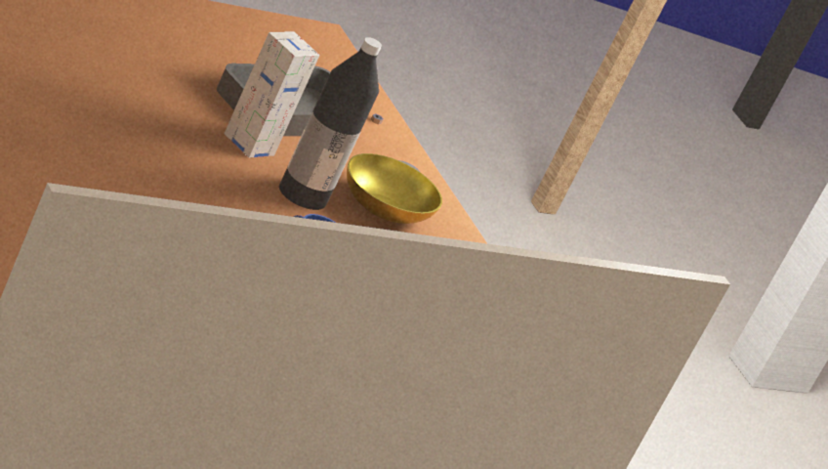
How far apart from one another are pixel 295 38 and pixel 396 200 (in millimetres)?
346

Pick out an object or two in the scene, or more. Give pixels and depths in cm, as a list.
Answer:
- bottle (333, 129): 425.6 cm
- box (271, 94): 434.7 cm

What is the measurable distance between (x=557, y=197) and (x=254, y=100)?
1.986 metres

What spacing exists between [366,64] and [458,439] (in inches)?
27.01

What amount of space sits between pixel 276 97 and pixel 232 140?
0.434ft

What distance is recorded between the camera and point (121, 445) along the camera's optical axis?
3.649 meters

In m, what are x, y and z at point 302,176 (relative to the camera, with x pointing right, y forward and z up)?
(-0.188, 4.304, 0.098)

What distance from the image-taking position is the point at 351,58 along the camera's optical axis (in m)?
4.238

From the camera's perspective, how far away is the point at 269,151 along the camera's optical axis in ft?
14.517

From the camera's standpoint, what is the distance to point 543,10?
7.403 meters

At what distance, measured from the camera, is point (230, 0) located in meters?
6.569

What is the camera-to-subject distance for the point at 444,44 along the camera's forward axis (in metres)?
6.899

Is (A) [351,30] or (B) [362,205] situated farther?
(A) [351,30]

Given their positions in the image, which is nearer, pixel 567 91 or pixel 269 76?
pixel 269 76

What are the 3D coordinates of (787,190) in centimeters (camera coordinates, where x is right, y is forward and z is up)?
(102.8, 703.0, 12.2)

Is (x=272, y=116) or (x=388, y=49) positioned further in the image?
(x=388, y=49)

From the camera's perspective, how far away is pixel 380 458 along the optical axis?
3872 millimetres

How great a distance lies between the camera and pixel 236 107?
173.52 inches
